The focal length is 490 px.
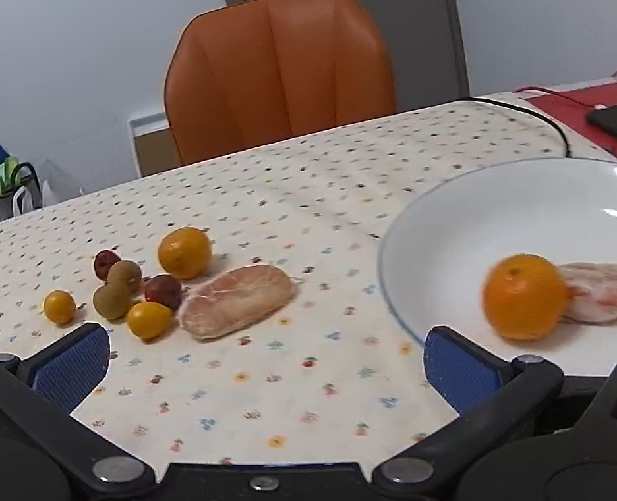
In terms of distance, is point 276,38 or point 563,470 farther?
point 276,38

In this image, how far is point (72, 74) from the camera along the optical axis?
1747 millimetres

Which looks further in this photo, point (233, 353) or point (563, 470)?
point (233, 353)

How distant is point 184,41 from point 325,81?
0.323m

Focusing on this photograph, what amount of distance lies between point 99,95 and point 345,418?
6.372ft

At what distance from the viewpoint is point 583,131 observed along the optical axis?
0.435 metres

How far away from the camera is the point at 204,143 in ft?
3.300

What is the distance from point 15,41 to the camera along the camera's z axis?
5.362ft

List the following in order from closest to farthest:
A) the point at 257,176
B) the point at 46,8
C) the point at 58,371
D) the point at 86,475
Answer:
the point at 86,475 → the point at 58,371 → the point at 257,176 → the point at 46,8

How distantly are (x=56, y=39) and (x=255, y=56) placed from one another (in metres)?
1.197

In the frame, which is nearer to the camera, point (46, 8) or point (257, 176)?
point (257, 176)

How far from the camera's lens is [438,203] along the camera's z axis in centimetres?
30.6

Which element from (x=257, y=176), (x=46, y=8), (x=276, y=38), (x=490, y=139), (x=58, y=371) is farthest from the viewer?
(x=46, y=8)

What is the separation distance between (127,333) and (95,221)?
23.0cm

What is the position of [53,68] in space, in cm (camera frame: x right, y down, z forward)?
(-103.9, -74.0, 172.1)

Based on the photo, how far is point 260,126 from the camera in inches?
41.33

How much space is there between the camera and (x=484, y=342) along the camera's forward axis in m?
0.237

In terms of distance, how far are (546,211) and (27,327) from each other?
39.3 cm

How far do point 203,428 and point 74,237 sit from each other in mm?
326

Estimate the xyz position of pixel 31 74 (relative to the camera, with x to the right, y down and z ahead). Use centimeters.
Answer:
(-114.9, -72.2, 171.9)

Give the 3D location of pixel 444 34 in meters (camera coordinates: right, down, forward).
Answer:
(0.575, -0.872, 1.828)

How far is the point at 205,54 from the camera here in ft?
3.224

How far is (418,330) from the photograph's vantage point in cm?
21.7
